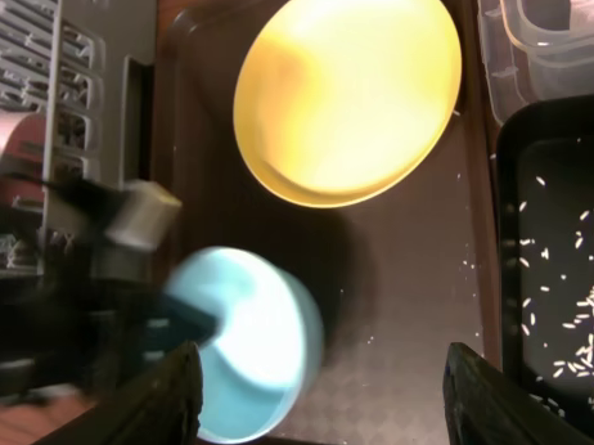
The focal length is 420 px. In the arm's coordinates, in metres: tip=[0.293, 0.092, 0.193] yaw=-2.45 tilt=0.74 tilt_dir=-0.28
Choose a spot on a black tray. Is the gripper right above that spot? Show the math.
Black tray: pixel (543, 151)
Spot straight below the gripper: (460, 324)
Gap right in the image ~ 0.055 m
Gap up in the image ~ 0.107 m
Image right, in the arm's axes = (cos(yaw), sin(yaw)) = (cos(-2.45), sin(-2.45)) = (-0.770, -0.638)
Image up, in the arm's axes = (-sin(yaw), cos(yaw)) = (0.638, -0.770)
Move = gap right * image right + gap up * image up = 0.055 * (-0.770, -0.638) + 0.107 * (0.638, -0.770) = (0.026, -0.117) m
New position = tip + move = (0.293, 0.092) + (0.026, -0.117) = (0.319, -0.025) m
Length of the move = sqrt(0.026**2 + (-0.117)**2) = 0.120 m
Lined up (within 0.02 m)? 0.120 >= 0.02, so no
